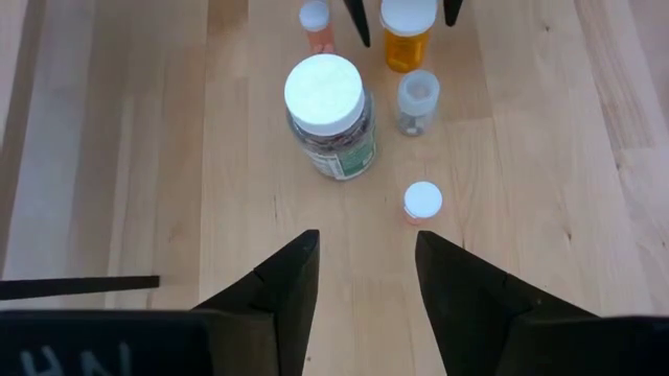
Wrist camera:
Aligning with the white cap at x=324, y=93. Lateral correction? Vertical correction?
Answer: Left by 0.019m, up by 0.041m
The thin black leg at x=24, y=288 — how much sideways and how much up or down to line up?
Answer: Left by 0.189m, down by 0.062m
how far sideways is the pink-red bottle at x=319, y=15 from the tool tip
Answer: Left by 0.026m
Along the direction of approach, how far does the thin black leg at x=24, y=288 lie ahead of the tips?
Answer: 0.064m
To line the tool tip up with the pink-red bottle at x=319, y=15, do you move up or down in the image?
Answer: Up
